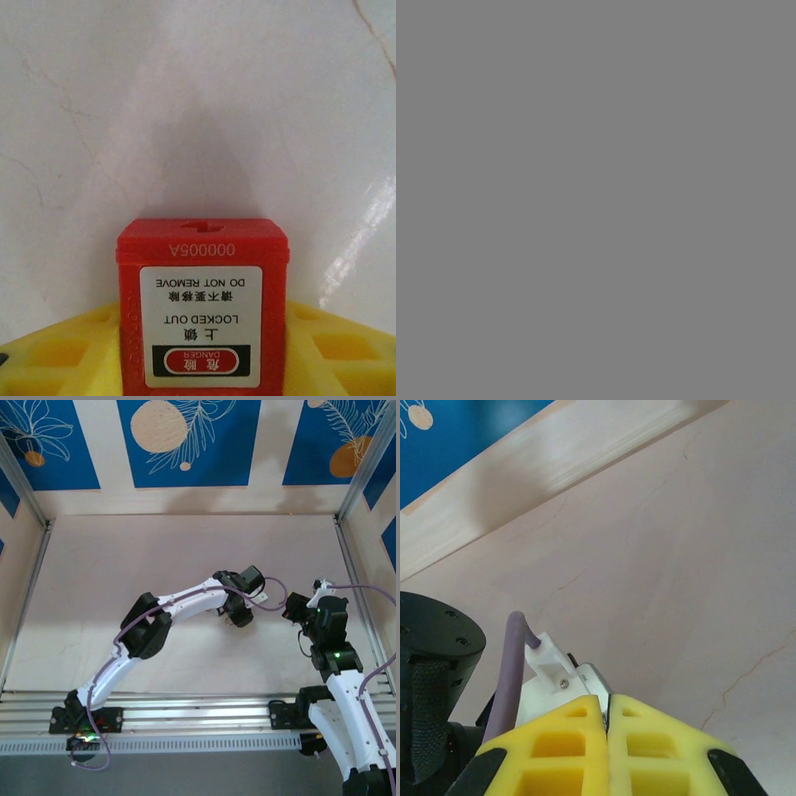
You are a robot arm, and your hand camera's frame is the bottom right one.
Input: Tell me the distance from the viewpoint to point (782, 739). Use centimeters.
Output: 22.3
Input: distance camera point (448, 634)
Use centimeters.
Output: 15.0
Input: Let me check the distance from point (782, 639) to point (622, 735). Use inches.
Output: 9.3
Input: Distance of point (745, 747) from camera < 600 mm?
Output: yes
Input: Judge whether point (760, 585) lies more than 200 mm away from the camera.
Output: yes
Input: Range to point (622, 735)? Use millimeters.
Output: 69
